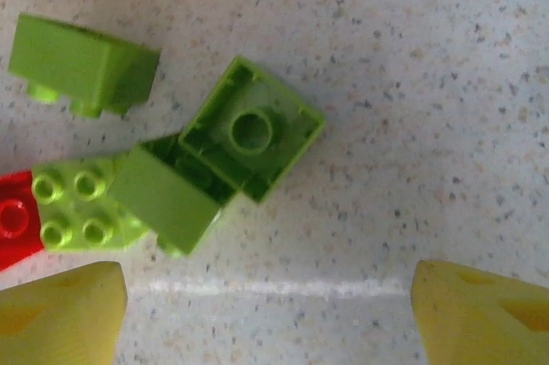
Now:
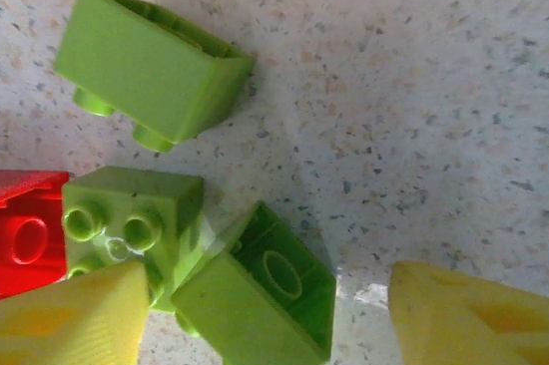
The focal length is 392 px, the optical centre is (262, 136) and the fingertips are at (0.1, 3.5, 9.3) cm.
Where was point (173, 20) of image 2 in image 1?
[88, 29]
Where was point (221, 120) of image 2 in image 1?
[143, 100]
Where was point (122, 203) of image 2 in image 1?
[73, 168]
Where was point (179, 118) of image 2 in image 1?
[93, 84]
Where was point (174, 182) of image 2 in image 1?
[114, 152]
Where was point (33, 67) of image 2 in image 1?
[4, 91]
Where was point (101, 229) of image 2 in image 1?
[61, 191]
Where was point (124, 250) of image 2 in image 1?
[81, 204]
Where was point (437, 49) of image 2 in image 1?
[281, 18]
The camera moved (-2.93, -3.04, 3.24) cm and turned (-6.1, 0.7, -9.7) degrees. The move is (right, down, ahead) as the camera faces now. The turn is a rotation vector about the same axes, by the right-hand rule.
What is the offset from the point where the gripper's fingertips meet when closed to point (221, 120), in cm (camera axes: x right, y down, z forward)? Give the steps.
Same point in image 1: (143, 100)
Lens distortion: small
With the camera's turn undone = (143, 100) rotated by (6.1, -0.7, 9.7) degrees = (147, 37)
Parallax in y = 37 - 120 = -83 px
Pixels from centre = 37 - 136 = -99 px
Depth = (focal length * move down - pixels from centre * move ahead) / parallax = (392 * (-3.04) - (-99) * 3.24) / (-83) = (-1191.68 - (-320.76)) / (-83) = -870.92 / (-83) = 10.5 cm
Right of the camera = (x - centre x) * depth / focal length = (221 - 262) * 10.5 / 392 = -1.1 cm
Down from the camera = (y - centre y) * depth / focal length = (120 - 136) * 10.5 / 392 = -0.4 cm
Offset = (right, down, depth) - fingertips = (-1.1, -0.4, 10.5) - (0.1, 3.5, 9.3) = (-1.2, -3.9, 1.2) cm
Is that point where the fingertips would close? no
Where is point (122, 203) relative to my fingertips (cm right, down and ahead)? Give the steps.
Same point in image 1: (73, 168)
Lens distortion: small
With the camera's turn undone = (73, 168) rotated by (6.1, -0.7, 9.7) degrees = (68, 94)
Parallax in y = 94 - 203 = -109 px
Pixels from centre = 94 - 136 = -42 px
Depth = (focal length * move down - pixels from centre * move ahead) / parallax = (392 * (-3.04) - (-42) * 3.24) / (-109) = (-1191.68 - (-136.08)) / (-109) = -1055.6 / (-109) = 9.7 cm
Right of the camera = (x - centre x) * depth / focal length = (122 - 262) * 9.7 / 392 = -3.5 cm
Down from the camera = (y - centre y) * depth / focal length = (203 - 136) * 9.7 / 392 = 1.7 cm
Offset = (right, down, depth) - fingertips = (-3.5, 1.7, 9.7) - (0.1, 3.5, 9.3) = (-3.6, -1.8, 0.4) cm
Is that point where the fingertips would close? maybe
